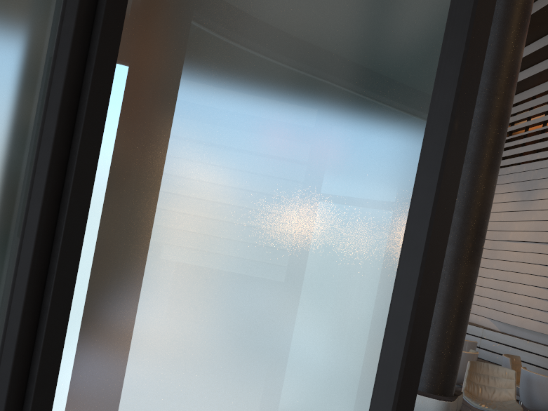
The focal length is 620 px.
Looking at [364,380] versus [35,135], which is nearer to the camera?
[364,380]

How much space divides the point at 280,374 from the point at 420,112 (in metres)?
0.33

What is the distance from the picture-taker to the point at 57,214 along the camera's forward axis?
79cm

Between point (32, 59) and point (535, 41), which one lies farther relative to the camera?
point (535, 41)

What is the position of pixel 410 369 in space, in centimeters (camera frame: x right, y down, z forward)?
(14, 16, 60)

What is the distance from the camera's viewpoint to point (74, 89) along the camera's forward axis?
78 centimetres

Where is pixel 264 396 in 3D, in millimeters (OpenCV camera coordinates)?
(-11, 224, 708)

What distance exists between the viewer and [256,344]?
725 mm

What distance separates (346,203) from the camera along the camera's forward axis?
2.26 ft

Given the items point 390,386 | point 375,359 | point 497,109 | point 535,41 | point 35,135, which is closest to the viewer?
point 390,386

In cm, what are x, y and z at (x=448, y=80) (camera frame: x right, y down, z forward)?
(17, -12, 61)

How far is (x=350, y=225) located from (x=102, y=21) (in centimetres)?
41

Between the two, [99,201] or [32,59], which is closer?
[32,59]

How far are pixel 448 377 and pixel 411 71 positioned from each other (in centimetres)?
478

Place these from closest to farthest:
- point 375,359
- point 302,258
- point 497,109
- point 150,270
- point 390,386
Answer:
point 390,386
point 375,359
point 302,258
point 150,270
point 497,109

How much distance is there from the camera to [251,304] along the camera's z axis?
2.42 ft

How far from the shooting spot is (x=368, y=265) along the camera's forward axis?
66cm

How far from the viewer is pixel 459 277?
5042 mm

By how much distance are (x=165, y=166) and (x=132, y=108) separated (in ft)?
0.34

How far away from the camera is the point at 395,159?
0.66 metres

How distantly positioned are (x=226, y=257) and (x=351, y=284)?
0.17m

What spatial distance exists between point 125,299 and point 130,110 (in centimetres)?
26

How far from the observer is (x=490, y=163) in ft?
16.8
